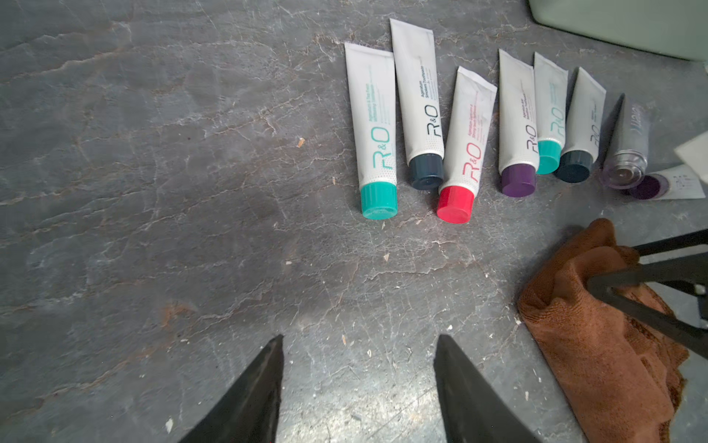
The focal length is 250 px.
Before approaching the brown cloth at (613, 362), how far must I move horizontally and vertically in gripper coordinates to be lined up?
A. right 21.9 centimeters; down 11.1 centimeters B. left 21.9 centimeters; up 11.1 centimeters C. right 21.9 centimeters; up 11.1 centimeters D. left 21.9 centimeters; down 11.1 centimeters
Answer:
A. right 21.9 centimeters; down 11.1 centimeters
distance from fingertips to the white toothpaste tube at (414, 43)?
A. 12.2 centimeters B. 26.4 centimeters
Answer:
B. 26.4 centimeters
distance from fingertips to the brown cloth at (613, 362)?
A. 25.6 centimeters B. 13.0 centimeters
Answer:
A. 25.6 centimeters
